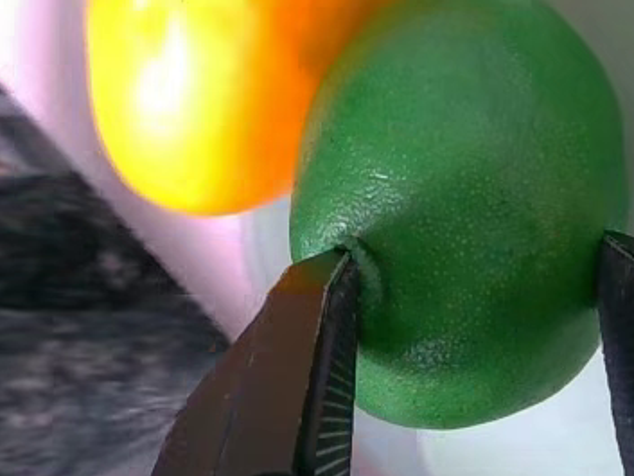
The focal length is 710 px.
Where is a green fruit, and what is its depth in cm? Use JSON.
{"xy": [462, 158], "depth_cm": 8.9}
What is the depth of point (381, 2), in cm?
13.4
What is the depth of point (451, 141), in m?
0.09
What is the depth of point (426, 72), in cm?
9.2
